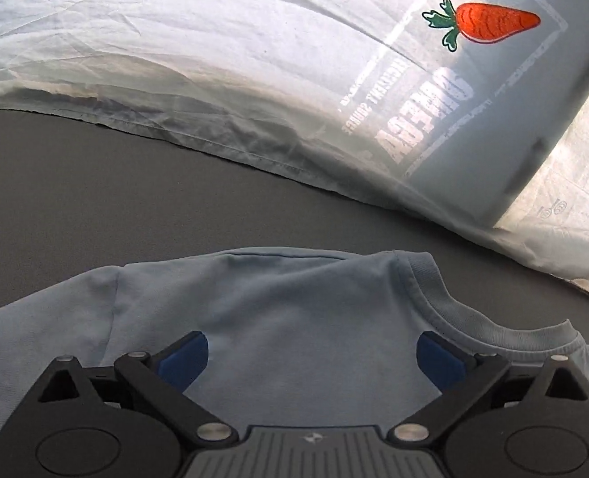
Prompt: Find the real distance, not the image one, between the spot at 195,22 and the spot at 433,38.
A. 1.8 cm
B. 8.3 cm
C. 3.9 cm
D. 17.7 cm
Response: D.

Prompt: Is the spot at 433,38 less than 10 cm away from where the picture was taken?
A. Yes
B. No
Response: B.

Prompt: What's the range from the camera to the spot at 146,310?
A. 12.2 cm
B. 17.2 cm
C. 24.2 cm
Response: B.

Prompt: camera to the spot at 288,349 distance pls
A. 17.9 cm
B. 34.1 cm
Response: A.

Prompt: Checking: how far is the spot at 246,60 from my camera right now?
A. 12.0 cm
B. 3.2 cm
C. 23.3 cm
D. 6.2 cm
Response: C.

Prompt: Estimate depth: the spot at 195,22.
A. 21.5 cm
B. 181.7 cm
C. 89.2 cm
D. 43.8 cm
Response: A.

